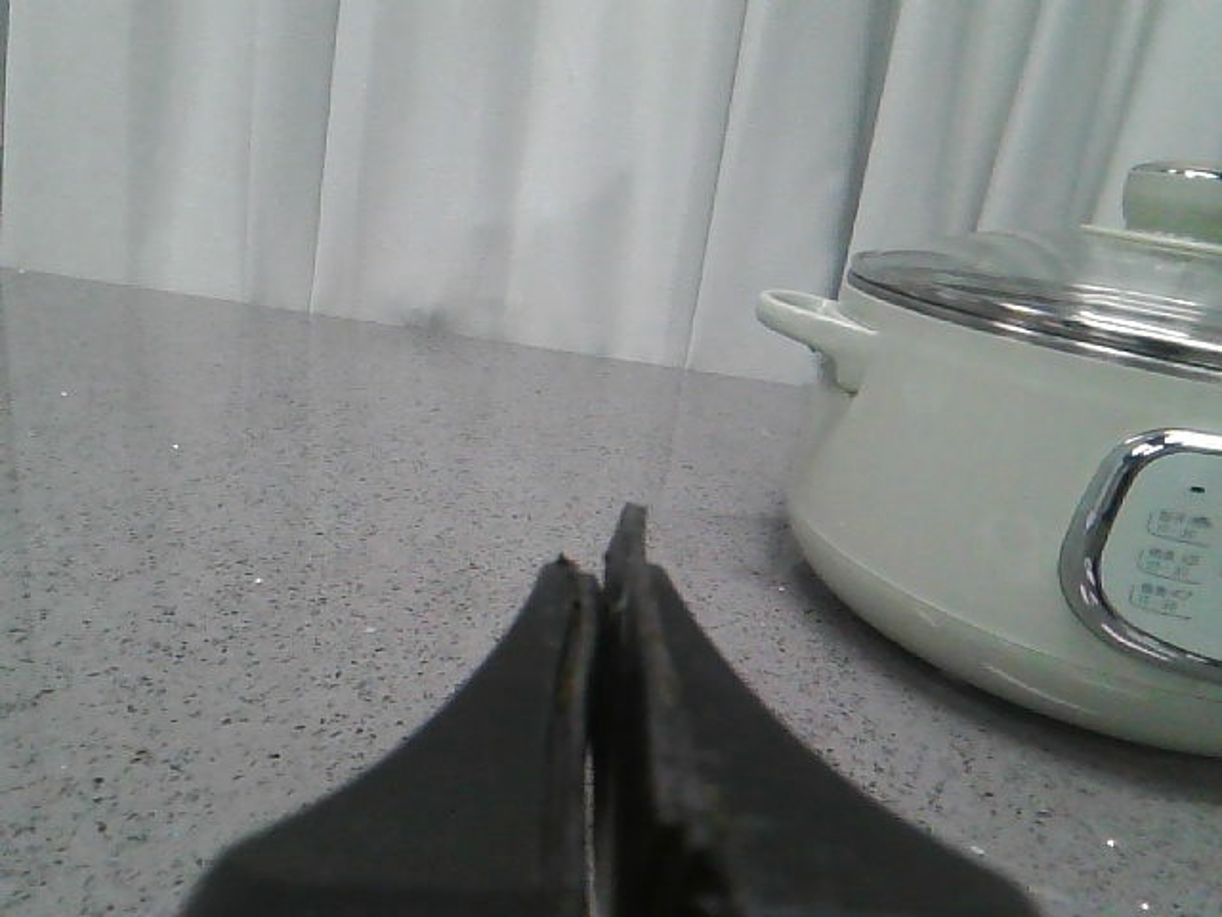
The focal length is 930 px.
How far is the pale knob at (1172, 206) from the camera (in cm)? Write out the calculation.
Physical size ≈ 2.7 cm
Opposite edges: (1172, 163), (1172, 235)
Apparent size = 235 − 163 = 72 px
Depth = focal length × physical size ÷ apparent size = 930 × 2.7 ÷ 72 = 34.9 cm
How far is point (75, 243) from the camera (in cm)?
77.1
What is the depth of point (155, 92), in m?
0.733
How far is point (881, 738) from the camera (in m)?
0.304
